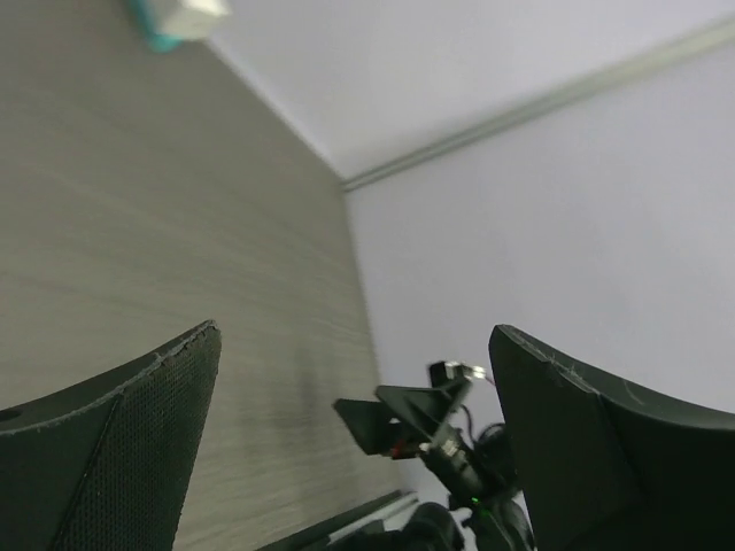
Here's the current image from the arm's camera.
Which sits closer to the camera, pixel column 672, row 404 or pixel column 202, row 286, in this frame? Answer: Pixel column 672, row 404.
Which is nearest the camera out of pixel column 201, row 357 and pixel column 51, row 188? Answer: Pixel column 201, row 357.
Between pixel column 93, row 524 and pixel column 271, row 86, which is at greater depth? Answer: Pixel column 271, row 86.
